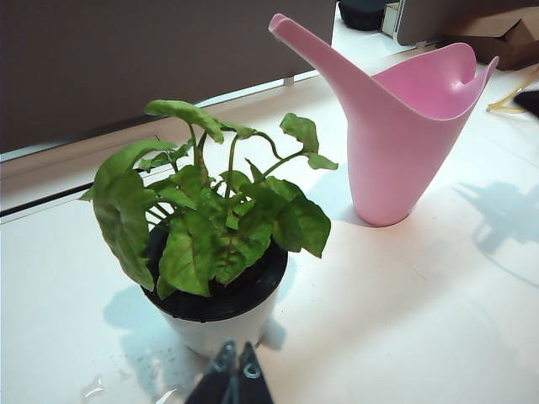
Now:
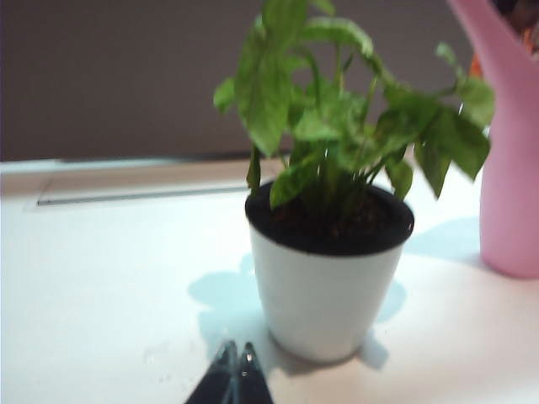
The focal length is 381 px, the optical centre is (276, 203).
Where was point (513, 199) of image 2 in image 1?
[372, 176]
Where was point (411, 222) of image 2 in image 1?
[284, 259]
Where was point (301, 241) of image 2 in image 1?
[194, 310]
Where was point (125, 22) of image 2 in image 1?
out of view
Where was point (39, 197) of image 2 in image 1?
out of view
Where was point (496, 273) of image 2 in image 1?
[365, 225]
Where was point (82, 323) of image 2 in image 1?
[14, 379]
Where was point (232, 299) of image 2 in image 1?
[147, 314]
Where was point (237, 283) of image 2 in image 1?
hidden
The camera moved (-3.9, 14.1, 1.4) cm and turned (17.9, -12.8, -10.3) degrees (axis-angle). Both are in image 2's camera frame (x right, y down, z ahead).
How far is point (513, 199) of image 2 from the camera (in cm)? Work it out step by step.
Match in image 1: (372, 176)
Lens distortion: small
With the camera's turn undone = (372, 176) rotated by (-17.9, 12.8, 10.3) degrees = (468, 329)
Parallax in y = 329 - 199 = 130 px
Pixels from centre = 329 - 203 = 126 px
Depth = (focal length × move down - pixels from centre × move ahead) / parallax = (381 × 14.1 - 126 × 1.4) / 130 = (5372.1 - 176.4) / 130 = 5195.7 / 130 = 40.0 cm
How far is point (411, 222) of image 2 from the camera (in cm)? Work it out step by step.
Match in image 1: (284, 259)
Lens distortion: small
With the camera's turn undone = (284, 259) rotated by (-17.9, 12.8, 10.3) degrees = (353, 404)
Parallax in y = 404 - 222 = 182 px
Pixels from centre = 404 - 203 = 201 px
Depth = (focal length × move down - pixels from centre × move ahead) / parallax = (381 × 14.1 - 201 × 1.4) / 182 = (5372.1 - 281.4) / 182 = 5090.7 / 182 = 28.0 cm
